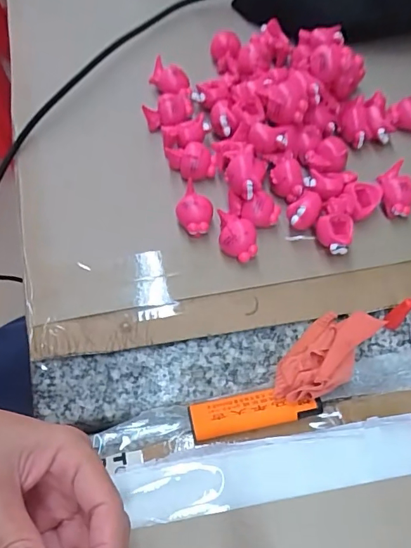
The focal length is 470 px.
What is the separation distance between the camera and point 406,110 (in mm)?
396

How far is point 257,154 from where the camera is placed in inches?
14.28

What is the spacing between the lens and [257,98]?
1.245ft

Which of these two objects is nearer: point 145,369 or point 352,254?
point 145,369

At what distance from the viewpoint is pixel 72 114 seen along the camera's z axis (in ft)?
1.372

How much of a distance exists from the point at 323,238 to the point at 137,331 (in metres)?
0.143

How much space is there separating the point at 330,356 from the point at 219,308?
80 mm

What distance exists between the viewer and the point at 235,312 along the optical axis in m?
0.317

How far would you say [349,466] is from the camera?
0.262 m

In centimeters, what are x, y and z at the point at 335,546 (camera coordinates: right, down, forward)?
(7.4, 15.4, 23.9)

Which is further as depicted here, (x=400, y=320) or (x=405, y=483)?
(x=400, y=320)

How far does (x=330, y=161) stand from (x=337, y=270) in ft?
0.269

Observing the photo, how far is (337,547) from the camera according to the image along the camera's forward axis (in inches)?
9.39

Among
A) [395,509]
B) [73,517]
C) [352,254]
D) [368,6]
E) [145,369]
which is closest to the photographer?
[73,517]

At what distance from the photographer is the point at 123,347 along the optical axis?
304mm

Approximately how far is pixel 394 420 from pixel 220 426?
0.353 ft

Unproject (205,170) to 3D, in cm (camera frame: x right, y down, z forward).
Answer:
(0.0, -7.2, 37.1)

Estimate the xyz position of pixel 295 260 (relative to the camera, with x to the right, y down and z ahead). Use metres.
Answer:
(0.064, -0.006, 0.342)

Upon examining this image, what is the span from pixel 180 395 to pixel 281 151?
0.634 ft

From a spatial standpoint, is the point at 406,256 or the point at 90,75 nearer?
the point at 406,256

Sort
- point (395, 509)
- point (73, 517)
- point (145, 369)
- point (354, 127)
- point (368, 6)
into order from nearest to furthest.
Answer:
point (73, 517) → point (395, 509) → point (145, 369) → point (354, 127) → point (368, 6)

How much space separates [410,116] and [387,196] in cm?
8.5

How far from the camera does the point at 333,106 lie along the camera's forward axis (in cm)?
39.0
